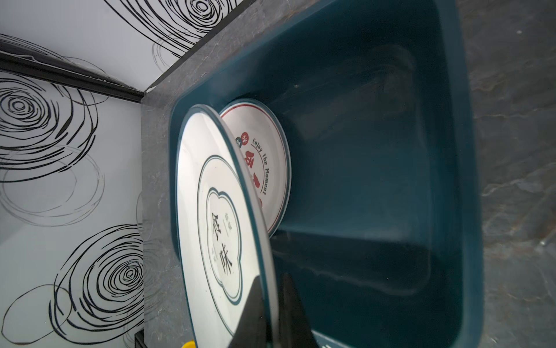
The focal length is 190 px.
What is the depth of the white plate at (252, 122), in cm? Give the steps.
Real span ≈ 15.4 cm
Opposite edges: (242, 99), (286, 207)
Span in pixels = √((286 - 242)² + (207 - 99)²) = 117 px
Distance from the camera = focal length × real span / span in pixels = 190 × 15.4 / 117 = 25.0 cm
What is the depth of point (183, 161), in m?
0.198
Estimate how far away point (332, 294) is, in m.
0.186
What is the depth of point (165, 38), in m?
0.447
